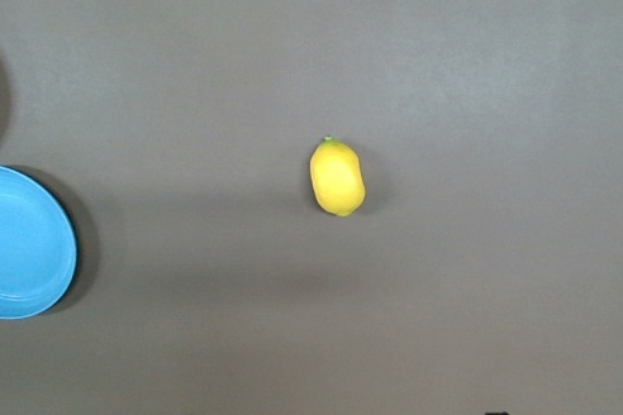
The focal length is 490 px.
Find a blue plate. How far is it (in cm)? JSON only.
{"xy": [10, 241], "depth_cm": 60.7}
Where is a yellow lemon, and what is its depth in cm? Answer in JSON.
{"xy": [338, 176], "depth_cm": 53.5}
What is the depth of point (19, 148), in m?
0.596
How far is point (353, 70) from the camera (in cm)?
57.1
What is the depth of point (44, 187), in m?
0.605
